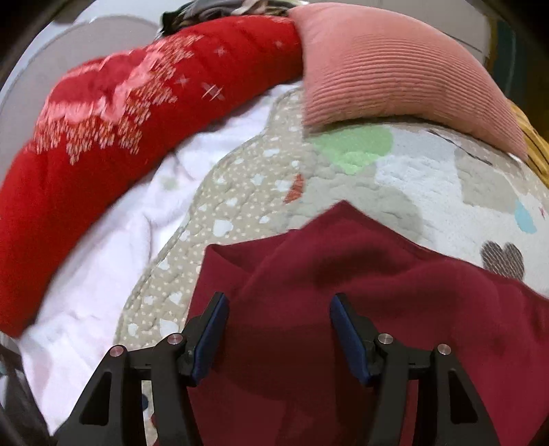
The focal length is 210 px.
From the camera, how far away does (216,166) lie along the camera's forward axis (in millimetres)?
210

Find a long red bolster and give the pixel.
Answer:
(113, 113)

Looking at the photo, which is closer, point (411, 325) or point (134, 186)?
point (411, 325)

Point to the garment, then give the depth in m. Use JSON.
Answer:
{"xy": [303, 303], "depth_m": 0.125}

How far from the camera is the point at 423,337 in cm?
10.7

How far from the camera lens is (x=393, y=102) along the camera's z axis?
0.551 feet

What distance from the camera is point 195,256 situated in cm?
16.6

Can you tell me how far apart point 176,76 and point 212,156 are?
13.8cm

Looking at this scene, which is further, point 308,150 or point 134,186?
point 134,186

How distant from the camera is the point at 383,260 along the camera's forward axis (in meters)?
0.13

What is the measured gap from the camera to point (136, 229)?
7.31 inches

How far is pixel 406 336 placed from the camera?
4.36 inches

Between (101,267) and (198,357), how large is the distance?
0.711 feet

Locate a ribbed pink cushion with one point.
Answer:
(394,69)

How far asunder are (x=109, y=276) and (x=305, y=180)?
23.3cm

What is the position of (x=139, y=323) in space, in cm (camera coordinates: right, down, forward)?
(-11.4, 6.7, 14.0)

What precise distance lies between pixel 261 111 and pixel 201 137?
0.334 feet

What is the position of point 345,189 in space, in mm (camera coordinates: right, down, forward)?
(63, -47, 177)

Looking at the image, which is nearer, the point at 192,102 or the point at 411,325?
the point at 411,325

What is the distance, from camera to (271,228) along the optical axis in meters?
0.17
